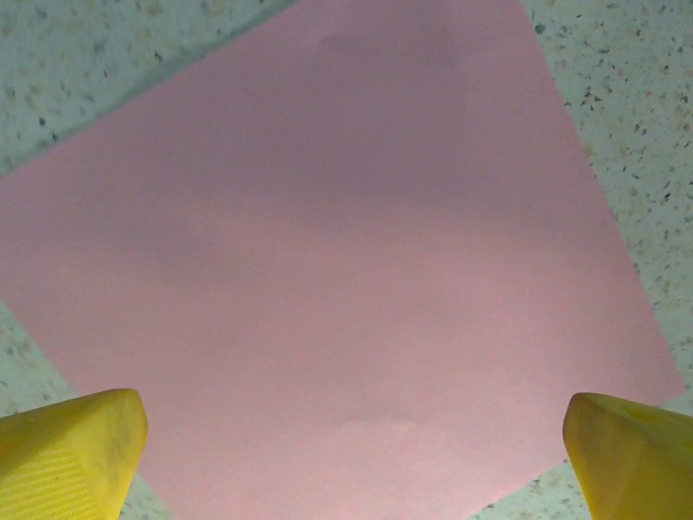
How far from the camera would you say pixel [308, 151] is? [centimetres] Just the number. 13.8
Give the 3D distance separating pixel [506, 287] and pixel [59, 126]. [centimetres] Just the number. 15.8
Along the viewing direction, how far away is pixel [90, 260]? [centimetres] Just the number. 13.7
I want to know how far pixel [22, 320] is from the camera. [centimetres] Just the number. 13.9
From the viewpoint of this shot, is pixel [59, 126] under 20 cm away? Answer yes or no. Yes.
